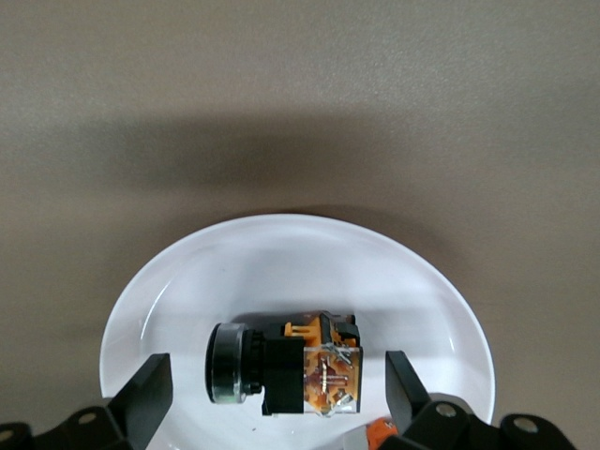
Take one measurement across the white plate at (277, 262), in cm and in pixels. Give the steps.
Actual size: about 16.8 cm
Opposite edges: (105, 332), (482, 332)
Size in the image = 482 - 105 = 377 px
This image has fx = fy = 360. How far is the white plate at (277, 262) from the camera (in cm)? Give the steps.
Depth = focal length * actual size / size in the image = 360 * 16.8 / 377 = 16.0 cm
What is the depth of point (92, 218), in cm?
17.0
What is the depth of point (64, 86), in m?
0.154
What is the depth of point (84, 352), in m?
0.192
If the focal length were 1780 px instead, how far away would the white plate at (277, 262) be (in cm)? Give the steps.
Depth = focal length * actual size / size in the image = 1780 * 16.8 / 377 = 79.3 cm
